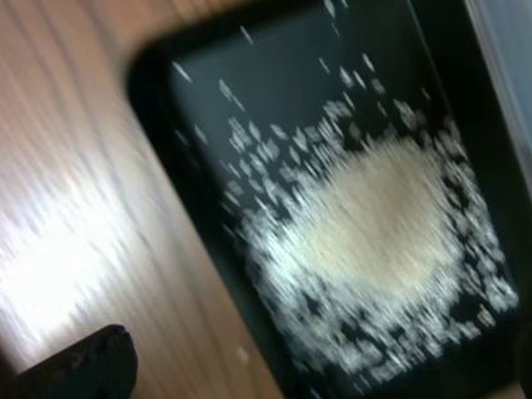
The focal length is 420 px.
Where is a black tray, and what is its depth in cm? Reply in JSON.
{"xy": [420, 21], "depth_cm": 26.1}
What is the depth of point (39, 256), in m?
0.244
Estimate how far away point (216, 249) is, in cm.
25.6
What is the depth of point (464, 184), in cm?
28.5
